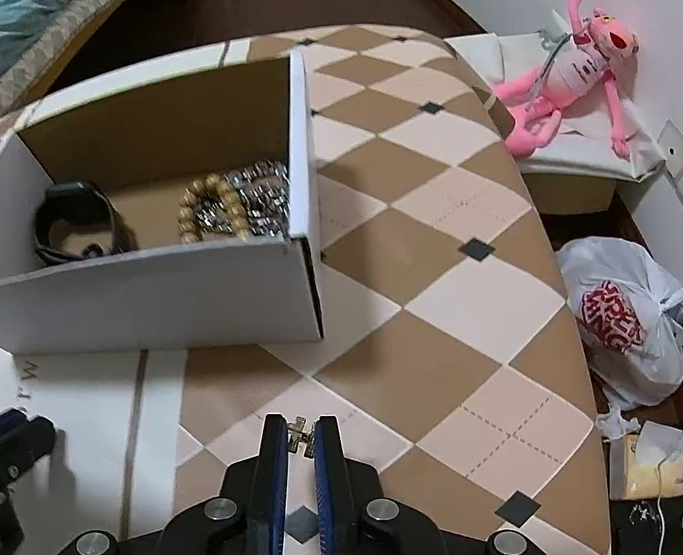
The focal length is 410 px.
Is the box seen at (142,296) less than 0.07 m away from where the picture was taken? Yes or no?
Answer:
no
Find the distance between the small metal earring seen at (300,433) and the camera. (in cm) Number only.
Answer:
15.2
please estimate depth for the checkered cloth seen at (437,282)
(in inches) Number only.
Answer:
7.4
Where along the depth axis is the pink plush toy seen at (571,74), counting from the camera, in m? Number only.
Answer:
0.605
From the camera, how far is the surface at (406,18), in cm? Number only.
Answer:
136.0
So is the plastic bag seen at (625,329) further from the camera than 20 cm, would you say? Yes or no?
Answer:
yes
